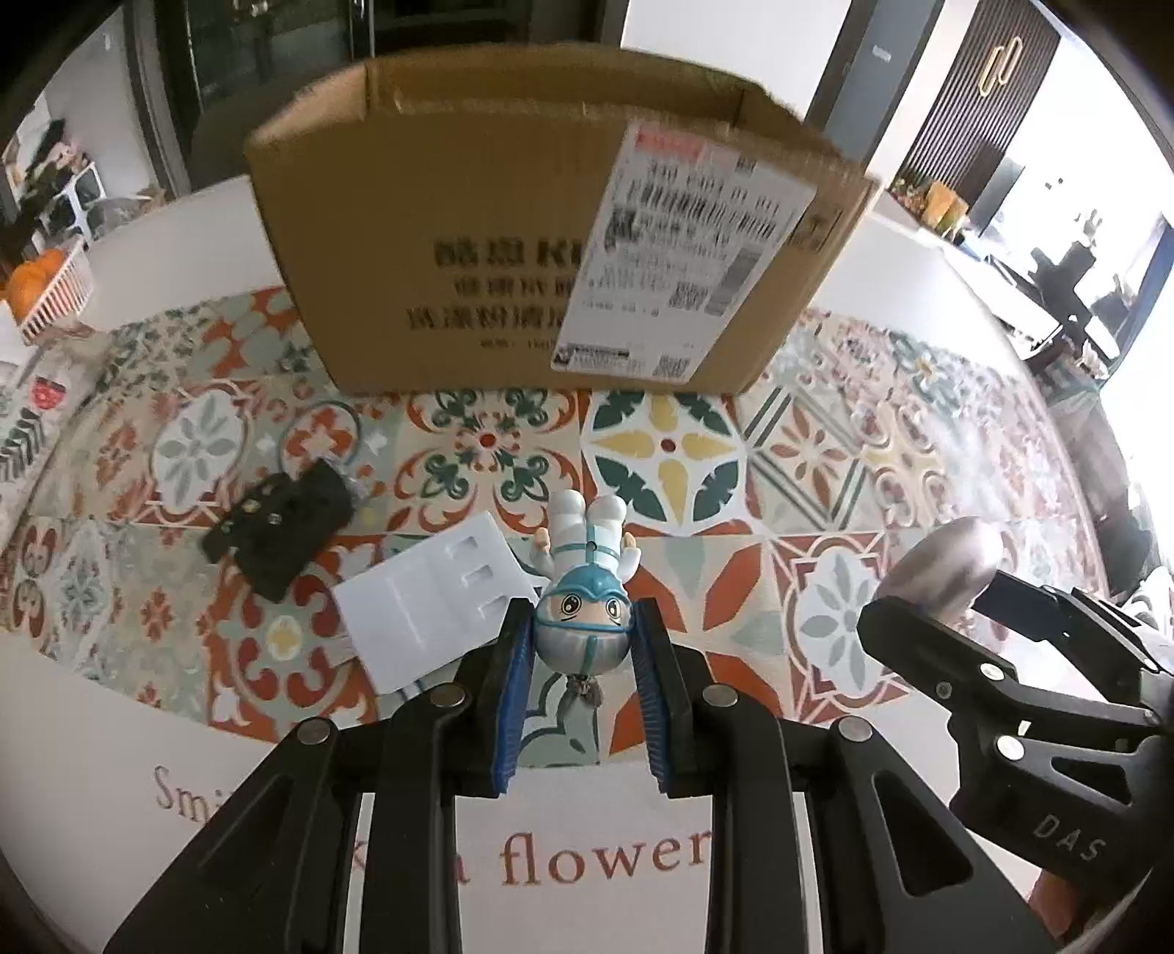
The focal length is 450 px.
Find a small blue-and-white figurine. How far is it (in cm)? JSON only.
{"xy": [588, 558], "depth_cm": 11.7}
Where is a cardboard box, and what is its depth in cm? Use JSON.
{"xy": [430, 190], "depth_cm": 11.9}
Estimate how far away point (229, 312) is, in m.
0.243
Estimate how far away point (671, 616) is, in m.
0.194
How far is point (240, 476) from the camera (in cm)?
19.4
